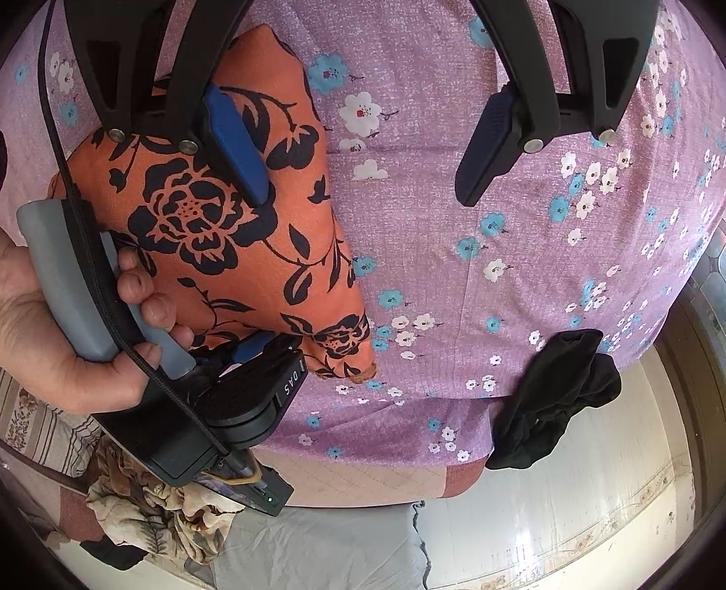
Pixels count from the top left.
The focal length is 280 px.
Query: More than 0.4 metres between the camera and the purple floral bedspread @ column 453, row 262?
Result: No.
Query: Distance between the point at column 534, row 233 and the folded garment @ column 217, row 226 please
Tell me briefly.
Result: Estimated: 0.230 metres.
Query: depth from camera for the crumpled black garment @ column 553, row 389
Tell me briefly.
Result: Roughly 0.356 metres.
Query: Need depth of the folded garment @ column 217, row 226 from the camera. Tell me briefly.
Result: Roughly 0.119 metres from the viewpoint.
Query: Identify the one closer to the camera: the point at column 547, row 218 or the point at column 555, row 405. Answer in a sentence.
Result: That would be the point at column 547, row 218.
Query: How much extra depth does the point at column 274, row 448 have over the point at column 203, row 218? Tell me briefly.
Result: 0.280 metres, approximately.
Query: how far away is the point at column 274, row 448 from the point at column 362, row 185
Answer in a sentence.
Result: My estimate is 0.444 metres.
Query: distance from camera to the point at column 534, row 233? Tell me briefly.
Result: Somewhere near 0.202 metres.
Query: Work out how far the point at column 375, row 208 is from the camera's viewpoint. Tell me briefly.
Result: Looks like 0.185 metres.
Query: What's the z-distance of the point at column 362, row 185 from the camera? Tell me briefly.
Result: Maybe 0.171 metres.
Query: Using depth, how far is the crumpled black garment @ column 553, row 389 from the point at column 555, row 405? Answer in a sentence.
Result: My estimate is 0.076 metres.
